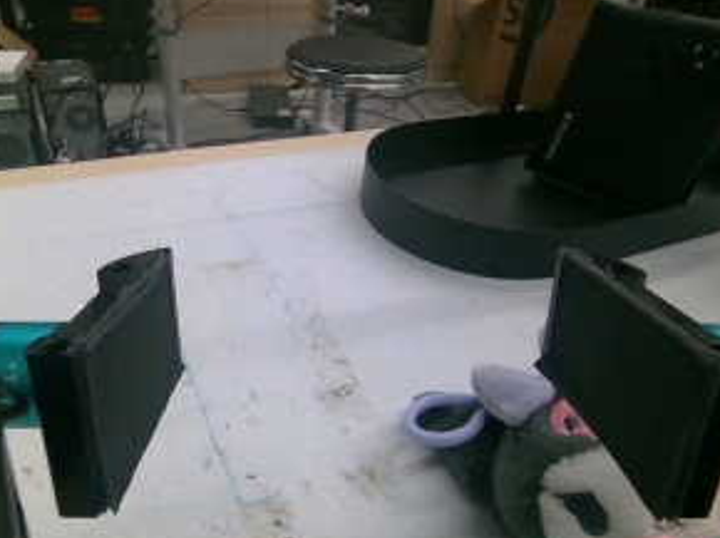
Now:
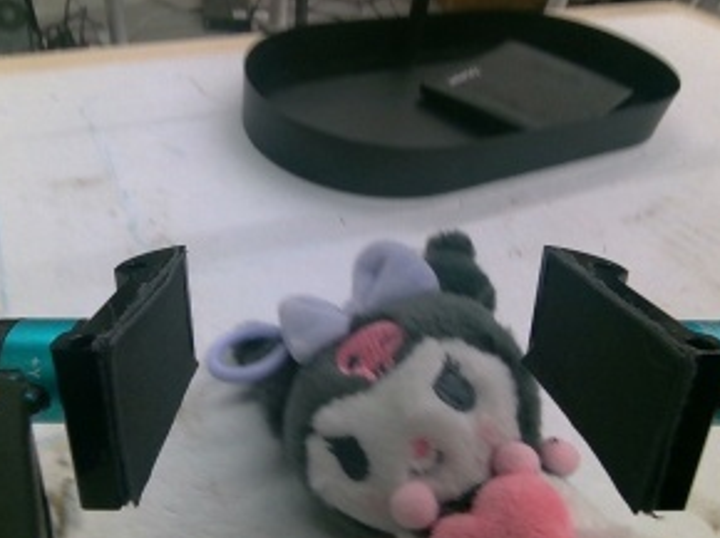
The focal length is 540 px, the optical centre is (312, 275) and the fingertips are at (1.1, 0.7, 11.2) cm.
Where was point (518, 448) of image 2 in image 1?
out of view
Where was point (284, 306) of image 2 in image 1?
[477, 374]
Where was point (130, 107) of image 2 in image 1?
[258, 198]
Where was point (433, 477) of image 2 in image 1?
[677, 531]
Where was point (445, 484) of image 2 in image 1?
out of view
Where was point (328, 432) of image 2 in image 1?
[562, 489]
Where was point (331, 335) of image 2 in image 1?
[543, 400]
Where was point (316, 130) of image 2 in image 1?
[437, 212]
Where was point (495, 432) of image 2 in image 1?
out of view
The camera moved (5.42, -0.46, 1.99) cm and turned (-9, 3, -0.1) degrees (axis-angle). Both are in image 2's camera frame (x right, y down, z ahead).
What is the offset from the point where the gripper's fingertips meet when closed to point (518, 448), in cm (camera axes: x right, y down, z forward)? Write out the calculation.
In image 1: out of view, so can't triangulate
Depth ≈ 12.4 cm
Right of the camera = (x - centre x) × depth / focal length = (518 - 312) × 12.4 / 540 = 4.7 cm
Down from the camera = (y - centre y) × depth / focal length = (448 - 275) × 12.4 / 540 = 4.0 cm
From the fingertips = (right, down, depth) - fingertips = (4.7, 4.0, 12.4) - (1.1, 0.7, 11.2) = (3.6, 3.3, 1.2) cm
Would closing now pinch that exact spot? no
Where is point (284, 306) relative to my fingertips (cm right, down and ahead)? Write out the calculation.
In image 1: (477, 374)
Lens distortion: small
Without the rotation = (477, 374) rotated by (9, -3, 0.1) degrees = (444, 288)
Shift in x = 444 - 284 = 160 px
Pixels from centre = 444 - 312 = 132 px
Depth = (focal length × move right - pixels from centre × move ahead) / shift = (540 × 5.42 - 132 × 1.99) / 160 = (2926.8 - 262.68) / 160 = 2664.12 / 160 = 16.7 cm
Right of the camera = (x - centre x) × depth / focal length = (284 - 312) × 16.7 / 540 = -0.9 cm
Down from the camera = (y - centre y) × depth / focal length = (306 - 275) × 16.7 / 540 = 1.0 cm
From the fingertips = (right, down, depth) - fingertips = (-0.9, 1.0, 16.7) - (1.1, 0.7, 11.2) = (-2.0, 0.3, 5.5) cm
Would closing now pinch that exact spot? no
